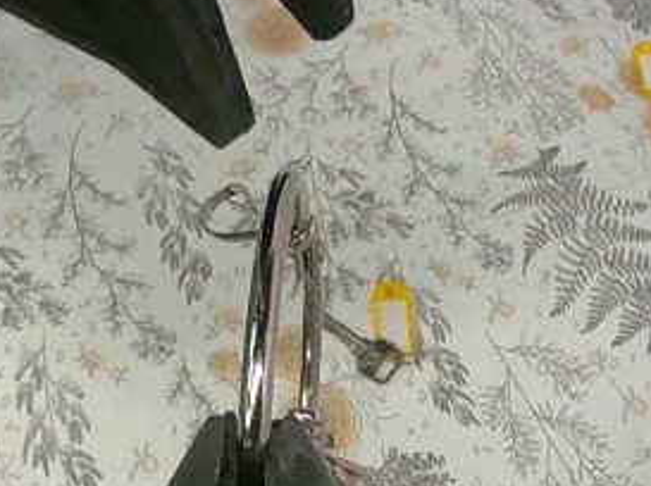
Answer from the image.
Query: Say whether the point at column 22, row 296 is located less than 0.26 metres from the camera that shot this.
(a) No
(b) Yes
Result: a
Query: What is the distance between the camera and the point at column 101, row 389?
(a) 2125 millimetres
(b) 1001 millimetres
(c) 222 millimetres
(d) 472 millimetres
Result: d
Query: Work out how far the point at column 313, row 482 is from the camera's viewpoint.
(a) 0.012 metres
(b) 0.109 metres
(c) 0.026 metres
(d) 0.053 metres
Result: b
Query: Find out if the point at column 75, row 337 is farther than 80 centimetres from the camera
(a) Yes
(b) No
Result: b
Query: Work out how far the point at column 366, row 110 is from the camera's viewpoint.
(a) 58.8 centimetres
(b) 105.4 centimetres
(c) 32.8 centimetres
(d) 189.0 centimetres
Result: a
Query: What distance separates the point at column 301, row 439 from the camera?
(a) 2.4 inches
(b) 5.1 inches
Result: b
